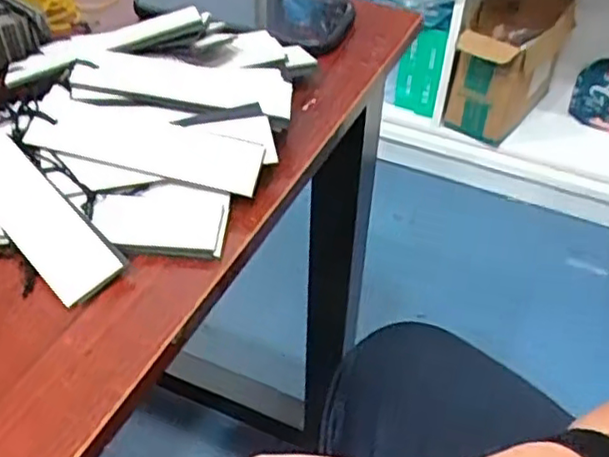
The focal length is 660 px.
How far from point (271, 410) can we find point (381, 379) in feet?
1.99

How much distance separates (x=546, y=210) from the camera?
1740 mm

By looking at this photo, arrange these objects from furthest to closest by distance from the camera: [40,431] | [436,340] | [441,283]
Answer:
[441,283] → [436,340] → [40,431]

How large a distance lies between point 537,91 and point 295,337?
1.03 m

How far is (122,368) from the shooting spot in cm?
29.1

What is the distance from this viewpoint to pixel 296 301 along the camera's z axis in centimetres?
119.0

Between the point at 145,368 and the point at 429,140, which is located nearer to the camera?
the point at 145,368

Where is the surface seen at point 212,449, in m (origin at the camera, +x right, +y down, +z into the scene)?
(-0.162, 0.387, 1.152)

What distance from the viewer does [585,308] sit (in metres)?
1.77

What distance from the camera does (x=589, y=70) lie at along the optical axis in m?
2.17

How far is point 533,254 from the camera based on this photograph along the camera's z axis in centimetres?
170.2

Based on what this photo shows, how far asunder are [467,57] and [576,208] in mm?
502

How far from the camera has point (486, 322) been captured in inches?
72.55

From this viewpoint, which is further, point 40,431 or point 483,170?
point 483,170

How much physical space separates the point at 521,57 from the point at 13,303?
149.5 centimetres

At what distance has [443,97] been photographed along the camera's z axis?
5.444ft

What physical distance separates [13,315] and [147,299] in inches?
2.40

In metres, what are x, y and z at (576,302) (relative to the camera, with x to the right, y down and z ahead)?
(0.739, 0.200, 1.761)

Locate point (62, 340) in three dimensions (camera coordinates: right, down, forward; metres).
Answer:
(-0.110, 0.051, 0.301)

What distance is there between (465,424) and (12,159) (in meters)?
0.36

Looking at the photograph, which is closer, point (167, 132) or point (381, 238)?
point (167, 132)

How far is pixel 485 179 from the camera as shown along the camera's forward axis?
1.79 m

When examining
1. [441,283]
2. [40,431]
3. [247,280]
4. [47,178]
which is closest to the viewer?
[40,431]
